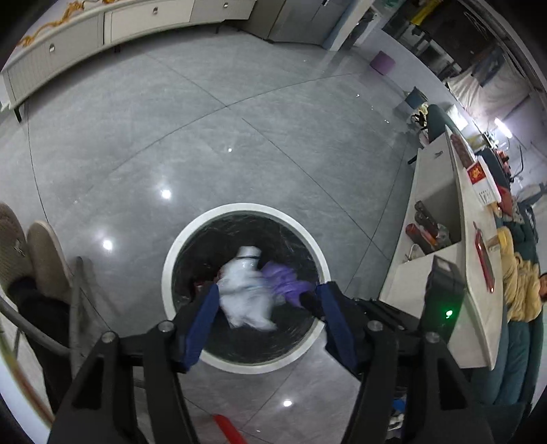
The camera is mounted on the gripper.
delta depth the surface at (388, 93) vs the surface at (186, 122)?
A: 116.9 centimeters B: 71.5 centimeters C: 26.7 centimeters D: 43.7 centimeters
A
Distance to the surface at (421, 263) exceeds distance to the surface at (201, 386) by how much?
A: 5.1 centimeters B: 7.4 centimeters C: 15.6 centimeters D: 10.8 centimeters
B
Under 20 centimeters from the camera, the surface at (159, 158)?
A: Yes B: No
B
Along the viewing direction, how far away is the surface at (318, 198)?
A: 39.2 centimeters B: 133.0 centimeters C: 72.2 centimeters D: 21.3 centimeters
C
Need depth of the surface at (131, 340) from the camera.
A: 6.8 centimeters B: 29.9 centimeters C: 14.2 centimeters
A
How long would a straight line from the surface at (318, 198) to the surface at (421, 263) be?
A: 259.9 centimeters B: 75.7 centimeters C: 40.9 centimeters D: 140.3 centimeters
C
